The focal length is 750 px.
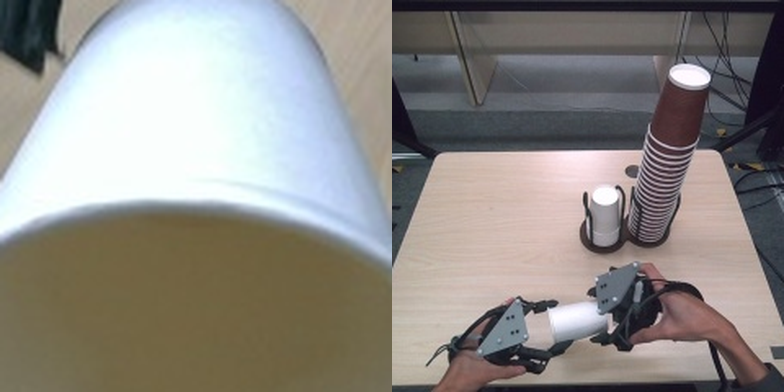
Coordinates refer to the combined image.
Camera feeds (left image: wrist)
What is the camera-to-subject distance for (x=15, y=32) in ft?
0.460

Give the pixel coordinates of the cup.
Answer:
(187, 380)

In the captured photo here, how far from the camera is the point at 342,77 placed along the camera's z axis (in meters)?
0.363

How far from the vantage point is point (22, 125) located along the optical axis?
35.0cm

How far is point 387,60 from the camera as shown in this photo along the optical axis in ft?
1.214
